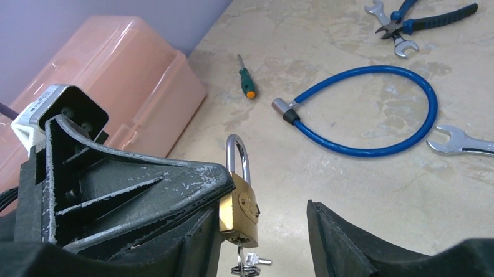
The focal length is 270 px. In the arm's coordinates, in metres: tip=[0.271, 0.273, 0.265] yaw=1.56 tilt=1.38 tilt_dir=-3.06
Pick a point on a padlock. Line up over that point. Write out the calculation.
Padlock: pixel (239, 209)
Where the gripper would land: (346, 266)
Offset right in the picture ~ -0.008 m
Offset up in the picture ~ -0.009 m (as if seen from straight overhead; perspective puts the point's pixel above the landing spot)
Picture right, in the arm's axes = (cos(yaw), sin(yaw)) = (cos(1.56), sin(1.56)) = (0.011, 1.000)
Picture up, in the arm's axes = (-sin(yaw), cos(yaw)) = (-1.000, 0.011)
Move = offset right * picture right + offset up * picture up = -0.008 * (0.011, 1.000) + (-0.009) * (-1.000, 0.011) = (0.009, -0.008) m
Target = tip + move = (0.271, 0.273) + (0.009, -0.008) = (0.280, 0.265) m
Distance to move = sqrt(0.009**2 + (-0.008)**2) = 0.012 m
Lined up before the move (within 0.02 m)? 0.012 < 0.02, so yes
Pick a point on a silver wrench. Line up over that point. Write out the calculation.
Silver wrench: pixel (480, 146)
Where the gripper would land: (346, 266)
Offset right in the picture ~ 0.189 m
Offset up in the picture ~ 0.130 m
Picture right, in the arm's axes = (cos(yaw), sin(yaw)) = (cos(1.56), sin(1.56)) = (0.011, 1.000)
Picture up, in the arm's axes = (-sin(yaw), cos(yaw)) = (-1.000, 0.011)
Move = offset right * picture right + offset up * picture up = 0.189 * (0.011, 1.000) + 0.130 * (-1.000, 0.011) = (-0.128, 0.190) m
Target = tip + move = (0.271, 0.273) + (-0.128, 0.190) = (0.143, 0.463) m
Distance to move = sqrt((-0.128)**2 + 0.190**2) = 0.229 m
Lined up before the move (within 0.02 m)? 0.229 >= 0.02, so no
